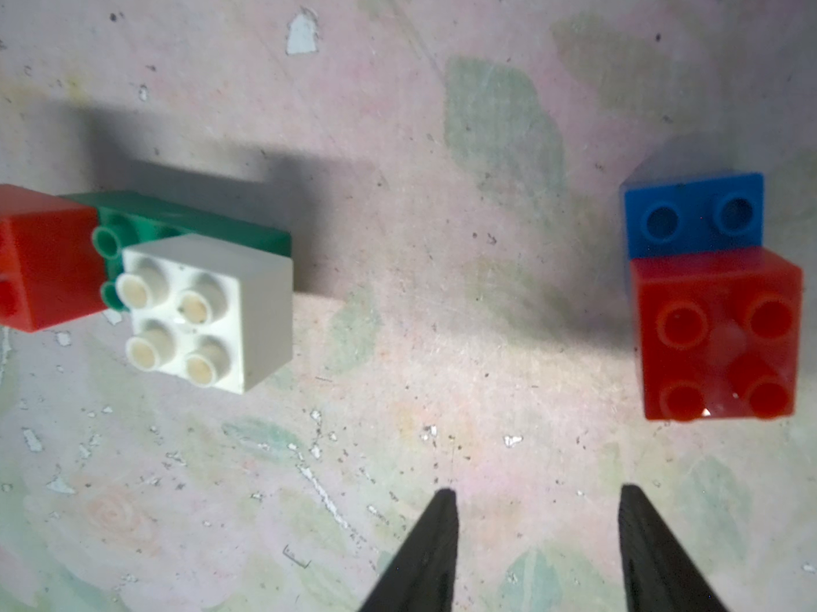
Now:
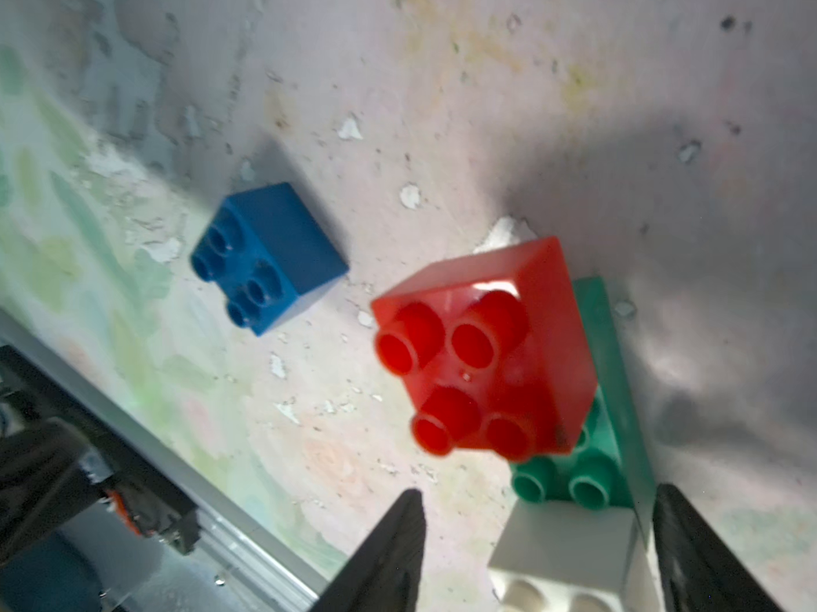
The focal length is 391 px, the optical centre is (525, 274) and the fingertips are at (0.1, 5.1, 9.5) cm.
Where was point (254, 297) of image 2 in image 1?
out of view
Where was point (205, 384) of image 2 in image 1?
out of view
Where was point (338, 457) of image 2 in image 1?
[116, 503]
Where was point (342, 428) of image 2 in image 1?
[103, 466]
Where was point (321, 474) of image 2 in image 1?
[115, 538]
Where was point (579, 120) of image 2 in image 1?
[88, 106]
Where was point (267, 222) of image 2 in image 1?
out of view
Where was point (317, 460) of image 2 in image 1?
[105, 523]
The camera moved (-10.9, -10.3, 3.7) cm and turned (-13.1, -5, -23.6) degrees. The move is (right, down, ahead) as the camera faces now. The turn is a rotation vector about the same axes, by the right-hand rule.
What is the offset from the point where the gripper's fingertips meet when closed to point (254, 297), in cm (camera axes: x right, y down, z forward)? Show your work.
In image 1: out of view, so can't triangulate
Estimated depth ≈ 11.4 cm
Right of the camera = (x - centre x) * depth / focal length = (254 - 525) * 11.4 / 391 = -7.9 cm
Down from the camera = (y - centre y) * depth / focal length = (297 - 274) * 11.4 / 391 = 0.7 cm
From the fingertips = (right, down, depth) - fingertips = (-7.9, 0.7, 11.4) - (0.1, 5.1, 9.5) = (-8.0, -4.4, 1.9) cm
Is that point where the fingertips would close? no
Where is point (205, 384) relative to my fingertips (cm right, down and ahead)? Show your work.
In image 1: out of view, so can't triangulate
Estimated depth ≈ 20.0 cm
Right of the camera ≈ -16.4 cm
Down from the camera ≈ 5.3 cm
From the fingertips = (right, down, depth) - fingertips = (-16.4, 5.3, 20.0) - (0.1, 5.1, 9.5) = (-16.5, 0.2, 10.5) cm
Is that point where the fingertips would close? no
